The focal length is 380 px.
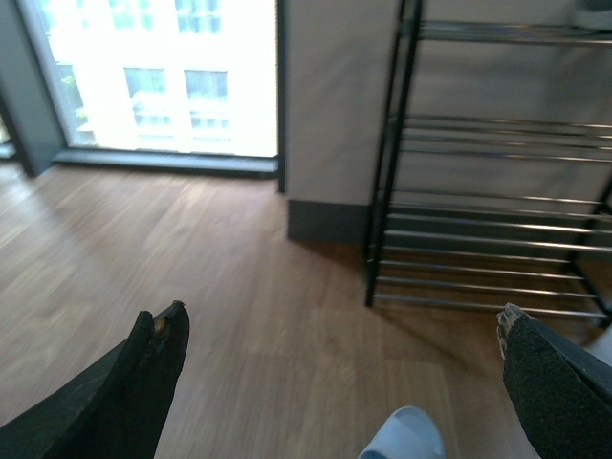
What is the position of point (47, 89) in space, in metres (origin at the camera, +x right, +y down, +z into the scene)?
(-0.906, -0.511, 1.327)

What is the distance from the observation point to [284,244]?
98.6 cm

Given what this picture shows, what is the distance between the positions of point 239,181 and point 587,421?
1.28 meters

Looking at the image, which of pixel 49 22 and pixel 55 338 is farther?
pixel 49 22

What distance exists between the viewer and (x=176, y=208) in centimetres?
113.6

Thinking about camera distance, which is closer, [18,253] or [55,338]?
[55,338]

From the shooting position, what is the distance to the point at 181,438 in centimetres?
57.8

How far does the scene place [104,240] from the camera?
3.255 feet

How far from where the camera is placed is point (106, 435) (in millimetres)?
65

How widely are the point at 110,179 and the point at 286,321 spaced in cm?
90.8

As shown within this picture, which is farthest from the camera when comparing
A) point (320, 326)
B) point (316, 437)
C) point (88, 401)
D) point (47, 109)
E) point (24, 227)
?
point (47, 109)

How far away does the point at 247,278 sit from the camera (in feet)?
2.85

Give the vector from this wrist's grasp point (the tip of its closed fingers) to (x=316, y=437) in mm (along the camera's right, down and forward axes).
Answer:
(8, 291, 482)

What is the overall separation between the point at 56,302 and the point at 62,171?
0.74 metres

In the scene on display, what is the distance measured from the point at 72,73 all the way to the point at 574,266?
1.68m

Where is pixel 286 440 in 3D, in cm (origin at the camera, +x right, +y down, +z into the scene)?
(-2.9, 31.4, 57.9)

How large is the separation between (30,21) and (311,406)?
57.27 inches

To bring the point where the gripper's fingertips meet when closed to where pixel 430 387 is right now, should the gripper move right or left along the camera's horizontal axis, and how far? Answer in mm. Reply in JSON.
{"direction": "right", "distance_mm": 207}

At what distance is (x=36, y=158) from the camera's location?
1.33 m

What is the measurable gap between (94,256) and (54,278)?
0.326ft

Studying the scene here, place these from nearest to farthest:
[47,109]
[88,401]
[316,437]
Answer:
[88,401], [316,437], [47,109]

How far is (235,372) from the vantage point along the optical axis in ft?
2.20

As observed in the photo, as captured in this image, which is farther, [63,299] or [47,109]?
[47,109]

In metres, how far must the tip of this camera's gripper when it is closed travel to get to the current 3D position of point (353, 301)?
0.73

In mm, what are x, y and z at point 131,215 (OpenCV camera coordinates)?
(-503, -56, 1102)

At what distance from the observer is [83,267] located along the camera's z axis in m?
0.90

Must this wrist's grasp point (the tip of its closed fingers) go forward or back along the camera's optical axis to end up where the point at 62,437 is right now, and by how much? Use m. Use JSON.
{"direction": "back", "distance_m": 0.045}
